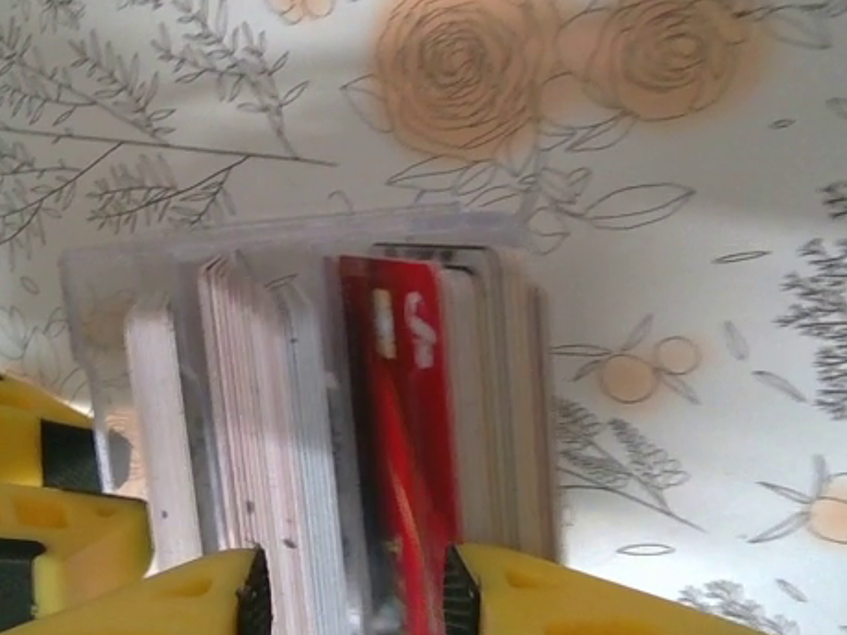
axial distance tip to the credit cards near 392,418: 0.9 inches
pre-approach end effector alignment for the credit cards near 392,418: 0.2 inches to the right, 0.3 inches up
